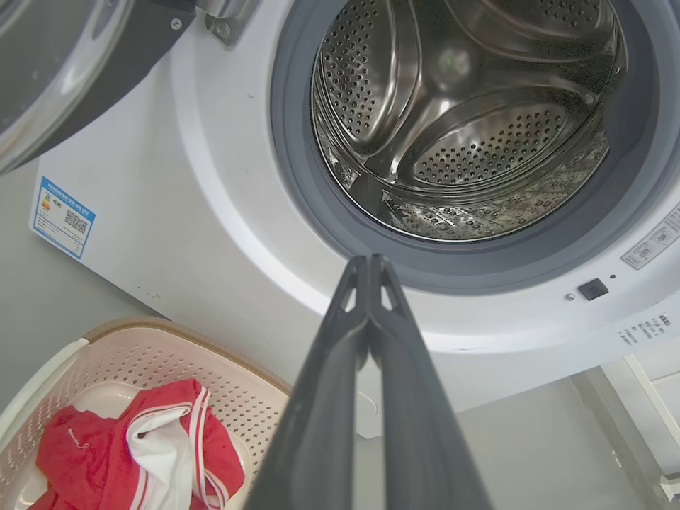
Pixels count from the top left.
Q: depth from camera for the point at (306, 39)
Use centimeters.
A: approx. 27.2 cm
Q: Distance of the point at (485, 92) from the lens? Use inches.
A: approx. 23.5 in
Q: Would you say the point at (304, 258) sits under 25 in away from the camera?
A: yes
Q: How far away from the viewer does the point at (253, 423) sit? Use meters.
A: approx. 0.492 m
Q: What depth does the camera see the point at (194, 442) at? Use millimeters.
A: approx. 405 mm
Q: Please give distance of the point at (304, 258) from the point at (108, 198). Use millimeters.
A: approx. 226 mm
